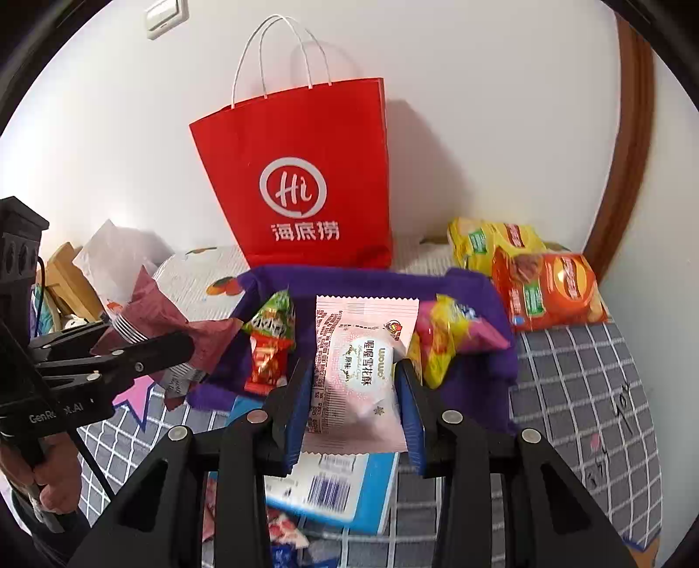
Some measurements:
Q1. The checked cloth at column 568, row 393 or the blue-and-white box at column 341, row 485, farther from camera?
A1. the checked cloth

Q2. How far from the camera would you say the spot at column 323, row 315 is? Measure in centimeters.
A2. 13.3cm

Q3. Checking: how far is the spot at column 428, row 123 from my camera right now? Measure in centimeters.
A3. 32.8cm

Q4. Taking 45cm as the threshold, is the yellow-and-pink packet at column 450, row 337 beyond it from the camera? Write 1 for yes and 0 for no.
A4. 0

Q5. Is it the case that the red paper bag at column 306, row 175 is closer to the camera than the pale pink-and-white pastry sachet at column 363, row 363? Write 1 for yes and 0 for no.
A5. 0

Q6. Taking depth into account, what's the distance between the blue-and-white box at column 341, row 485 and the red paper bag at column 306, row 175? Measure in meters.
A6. 0.307m

